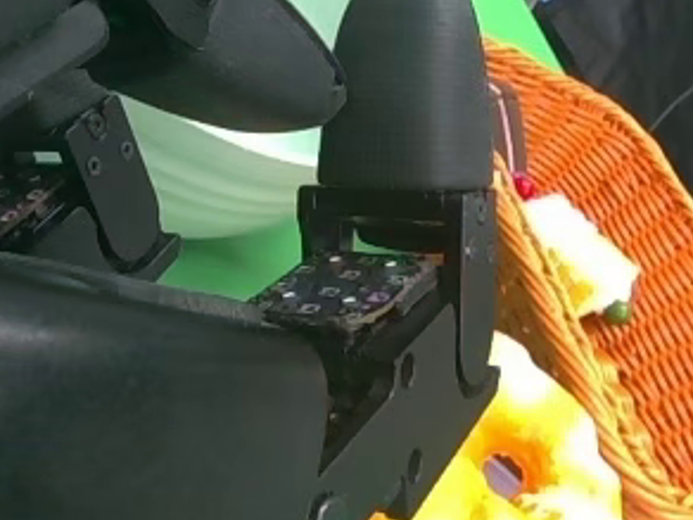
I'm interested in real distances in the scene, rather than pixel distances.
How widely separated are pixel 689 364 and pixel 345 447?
39.9cm

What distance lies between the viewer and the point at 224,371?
10.0cm

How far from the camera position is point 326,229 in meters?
0.184

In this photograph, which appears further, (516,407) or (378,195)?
(516,407)

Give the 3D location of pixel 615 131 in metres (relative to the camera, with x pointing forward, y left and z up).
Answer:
(0.560, -0.164, 0.079)

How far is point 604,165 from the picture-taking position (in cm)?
56.5

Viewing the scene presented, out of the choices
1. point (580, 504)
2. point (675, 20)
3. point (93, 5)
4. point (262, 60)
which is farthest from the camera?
point (675, 20)

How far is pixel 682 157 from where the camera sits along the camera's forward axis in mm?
1067

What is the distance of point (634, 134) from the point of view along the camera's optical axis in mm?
552

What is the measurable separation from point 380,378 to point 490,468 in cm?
18.1

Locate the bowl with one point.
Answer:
(226, 176)

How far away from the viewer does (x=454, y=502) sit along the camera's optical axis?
0.289 metres

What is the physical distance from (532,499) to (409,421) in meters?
0.158

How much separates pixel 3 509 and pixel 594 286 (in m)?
0.435

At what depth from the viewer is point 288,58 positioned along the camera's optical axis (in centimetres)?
14.6

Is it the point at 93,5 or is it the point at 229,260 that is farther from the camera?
the point at 229,260

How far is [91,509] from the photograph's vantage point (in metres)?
0.086

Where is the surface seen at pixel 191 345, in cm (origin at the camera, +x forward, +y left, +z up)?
(9.7, 1.6, -0.9)
